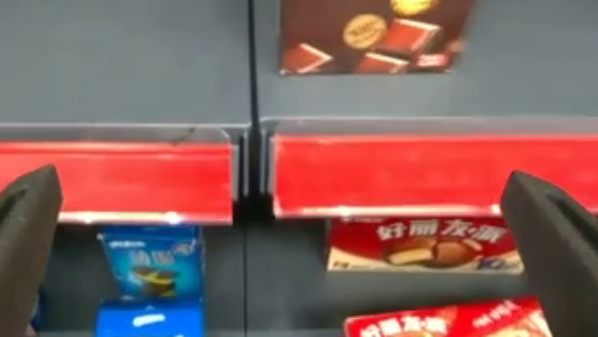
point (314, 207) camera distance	31 cm
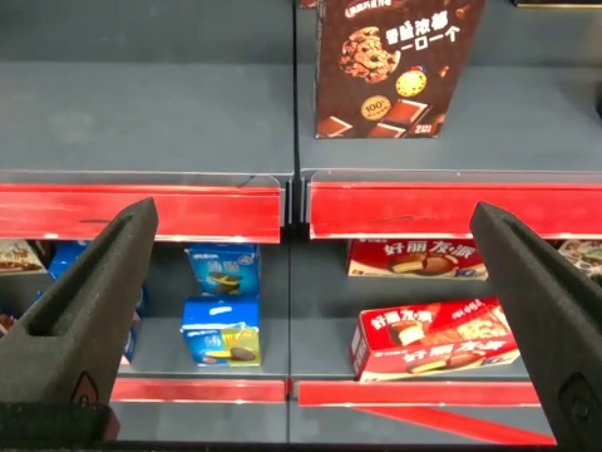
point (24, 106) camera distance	32 cm
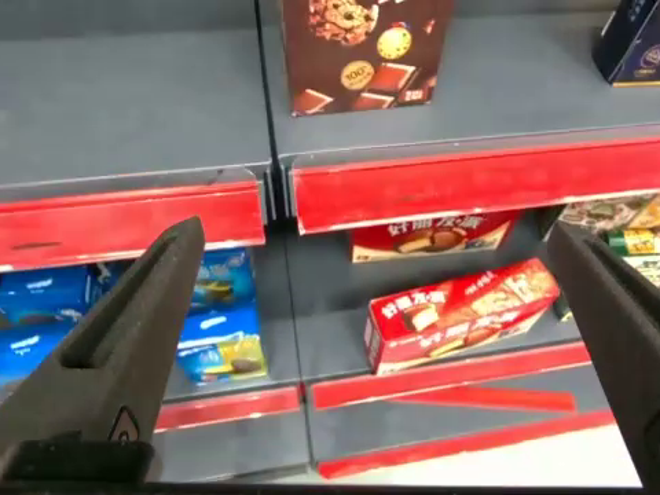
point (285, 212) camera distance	28 cm
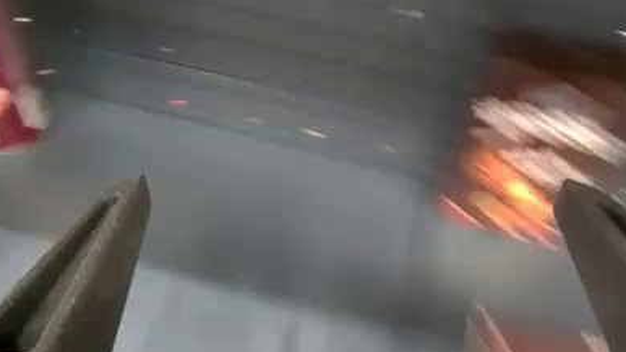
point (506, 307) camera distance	40 cm
